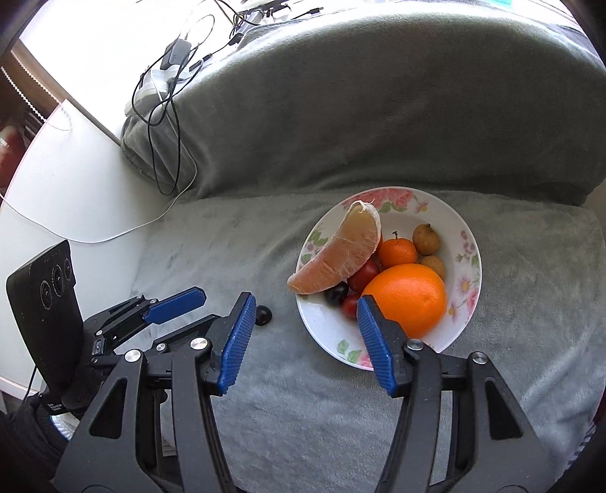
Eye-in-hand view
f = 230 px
In camera coordinates, the spot at pixel (x=269, y=72) has a depth of 7.1 in.
The distance from the spot at pixel (x=136, y=217) to the spot at pixel (x=122, y=242) is 2.7 in.
The photo places the spot at pixel (x=471, y=153) at a depth of 7.3 in.
From the lens, the spot at pixel (x=429, y=140) is about 7.8 in away.
